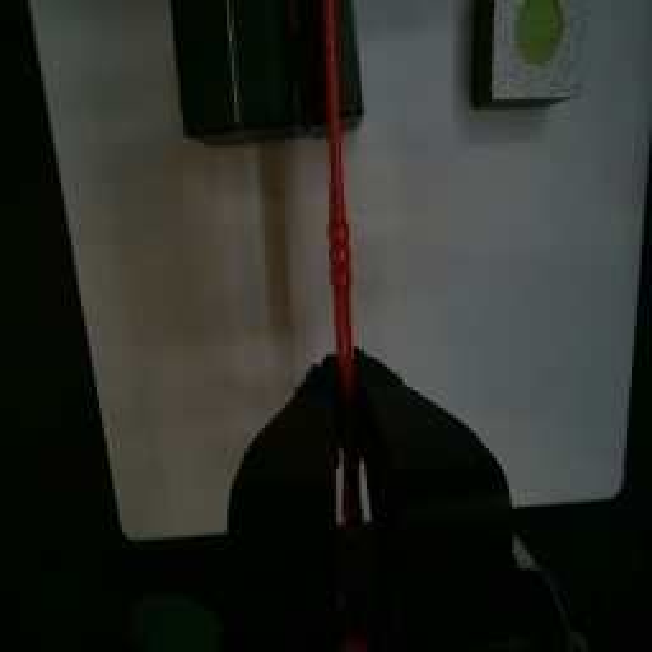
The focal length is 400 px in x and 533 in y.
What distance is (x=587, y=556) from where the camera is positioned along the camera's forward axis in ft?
0.70

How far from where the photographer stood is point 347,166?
0.581 feet

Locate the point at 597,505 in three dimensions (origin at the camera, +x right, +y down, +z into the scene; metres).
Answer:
(0.142, 0.071, 0.209)

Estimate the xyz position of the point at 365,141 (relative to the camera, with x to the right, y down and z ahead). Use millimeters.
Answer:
(16, -61, 175)

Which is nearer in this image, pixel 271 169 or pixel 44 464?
pixel 271 169

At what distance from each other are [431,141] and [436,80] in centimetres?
1.9

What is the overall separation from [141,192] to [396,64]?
0.396ft

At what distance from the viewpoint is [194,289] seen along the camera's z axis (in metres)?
0.19

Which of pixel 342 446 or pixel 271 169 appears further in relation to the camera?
pixel 271 169

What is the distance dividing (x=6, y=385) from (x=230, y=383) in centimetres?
11.4

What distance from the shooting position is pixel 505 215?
0.18 meters

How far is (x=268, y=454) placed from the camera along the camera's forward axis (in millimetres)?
84

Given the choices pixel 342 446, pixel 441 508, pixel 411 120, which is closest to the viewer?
pixel 441 508

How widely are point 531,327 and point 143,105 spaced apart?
193mm

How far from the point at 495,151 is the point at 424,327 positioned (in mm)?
67

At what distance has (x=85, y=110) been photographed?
17.4cm

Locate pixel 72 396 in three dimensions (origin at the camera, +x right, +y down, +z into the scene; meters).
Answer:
(-0.130, 0.026, 0.200)

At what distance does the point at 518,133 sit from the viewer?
0.570 feet

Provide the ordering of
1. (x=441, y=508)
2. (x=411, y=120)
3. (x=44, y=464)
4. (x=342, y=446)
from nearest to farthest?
(x=441, y=508) → (x=342, y=446) → (x=411, y=120) → (x=44, y=464)

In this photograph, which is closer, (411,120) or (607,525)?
(411,120)

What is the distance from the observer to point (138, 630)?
0.22 metres

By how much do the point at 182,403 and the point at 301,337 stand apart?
66 mm

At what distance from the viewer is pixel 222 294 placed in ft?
0.62
